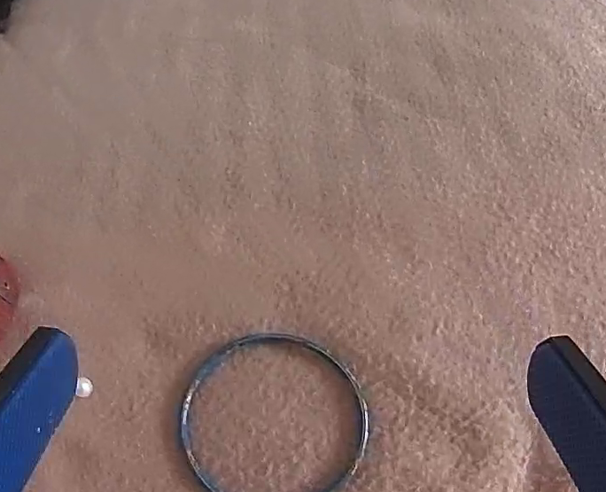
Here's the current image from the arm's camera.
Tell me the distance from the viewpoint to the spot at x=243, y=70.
I'd estimate 285 millimeters.
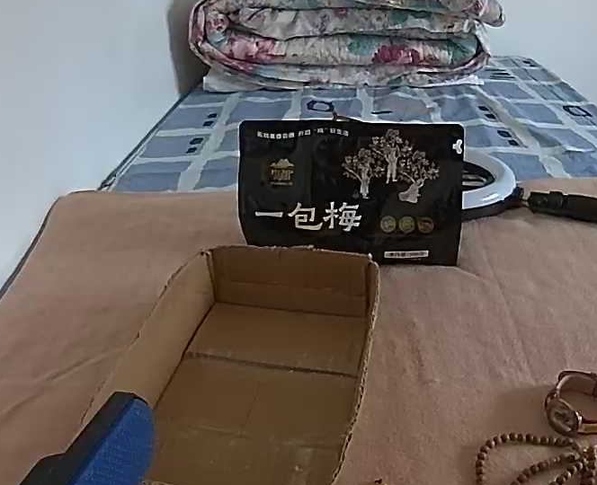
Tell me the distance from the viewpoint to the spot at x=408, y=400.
I'd estimate 416 millimeters.
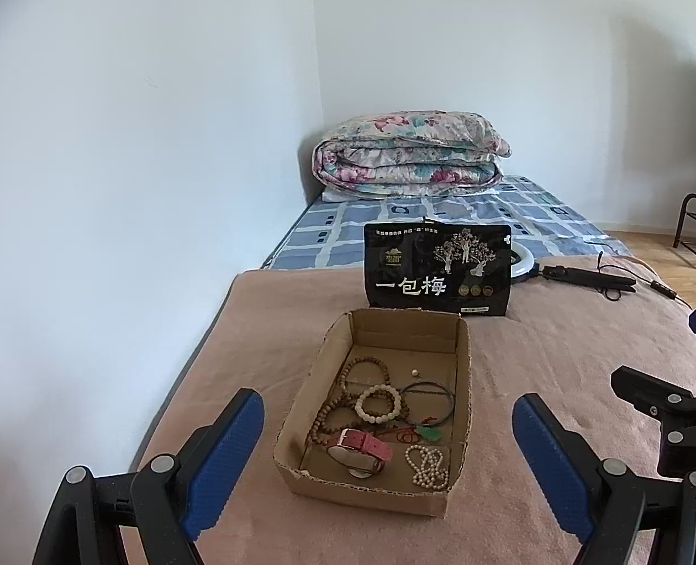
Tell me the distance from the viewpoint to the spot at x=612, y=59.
I'd estimate 1146 millimeters.
